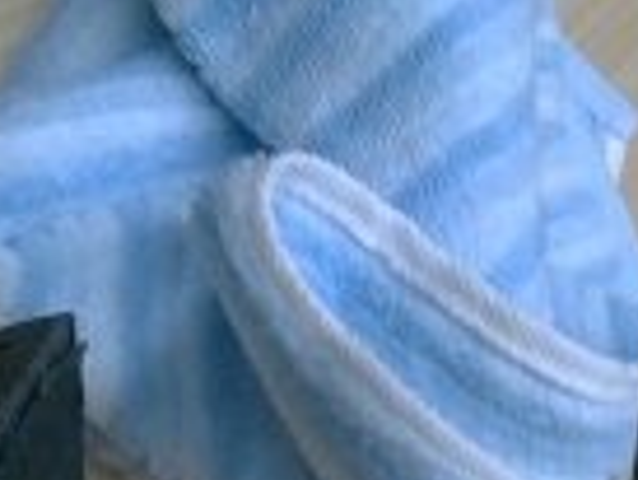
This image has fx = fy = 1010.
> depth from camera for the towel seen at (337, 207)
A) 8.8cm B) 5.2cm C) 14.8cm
C
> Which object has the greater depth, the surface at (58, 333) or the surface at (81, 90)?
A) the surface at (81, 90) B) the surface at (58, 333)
A
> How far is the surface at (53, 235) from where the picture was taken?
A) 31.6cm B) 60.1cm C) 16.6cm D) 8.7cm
C
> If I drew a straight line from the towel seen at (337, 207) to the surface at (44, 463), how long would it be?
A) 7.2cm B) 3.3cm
A
